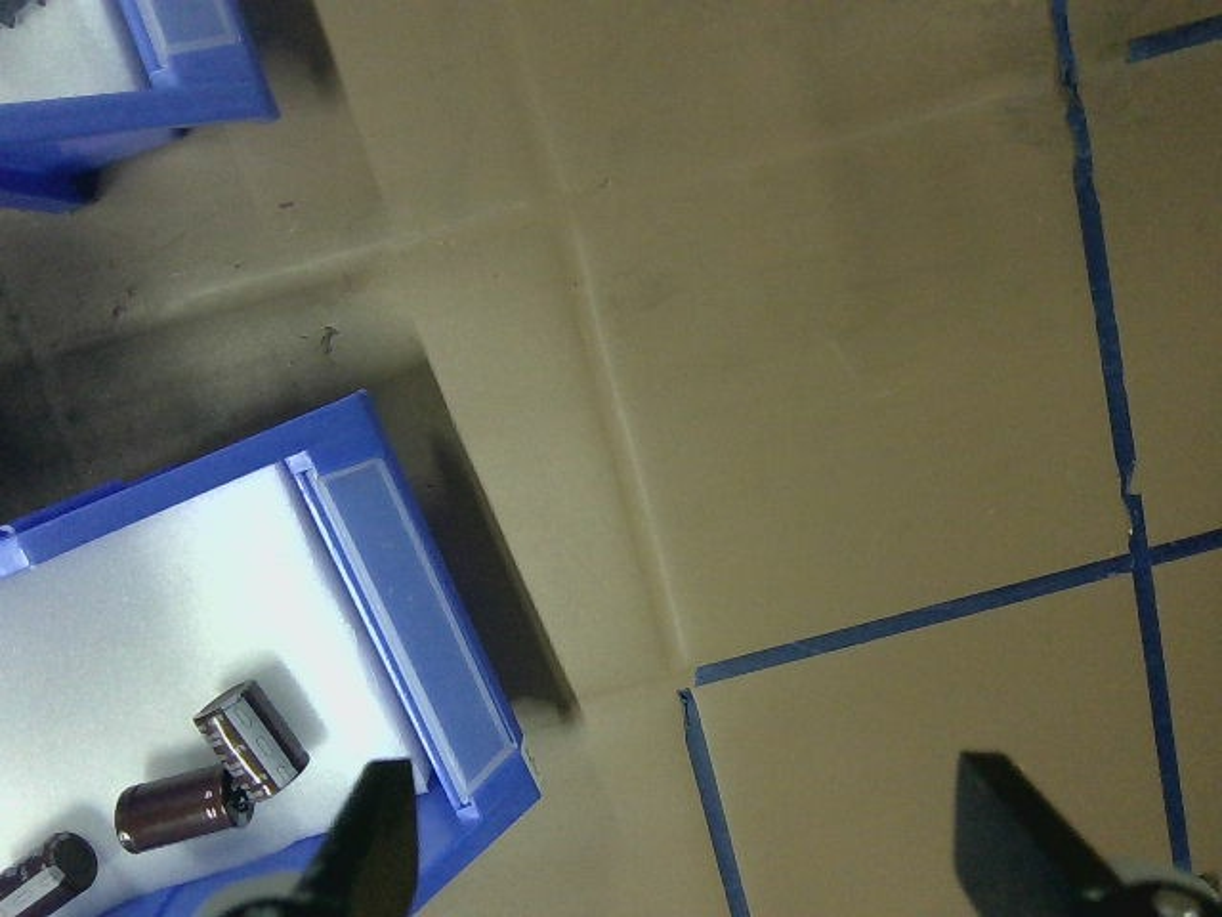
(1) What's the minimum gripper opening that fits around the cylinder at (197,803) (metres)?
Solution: 0.027 meters.
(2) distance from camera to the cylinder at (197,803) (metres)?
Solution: 0.388 meters.
